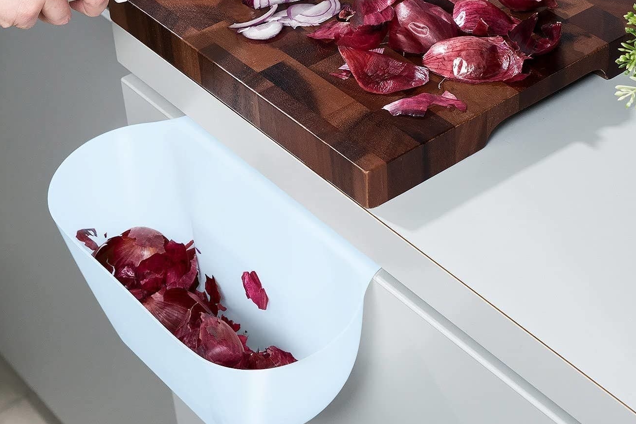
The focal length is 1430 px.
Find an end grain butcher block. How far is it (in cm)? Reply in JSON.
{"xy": [357, 114], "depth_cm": 90.9}
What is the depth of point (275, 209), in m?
0.985
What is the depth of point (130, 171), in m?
1.046
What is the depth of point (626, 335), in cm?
80.9
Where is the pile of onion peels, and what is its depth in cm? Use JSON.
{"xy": [404, 20], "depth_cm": 95.8}
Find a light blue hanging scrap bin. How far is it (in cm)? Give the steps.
Position in the image: (227, 247)
Edges: (97, 137), (335, 394)
Apparent span = sqrt((335 - 97)**2 + (394 - 137)**2) = 350 px
Real span ~ 24.4 cm
Distance = focal length * real span / apparent span = 1430 * 24.4 / 350 = 99.7 cm
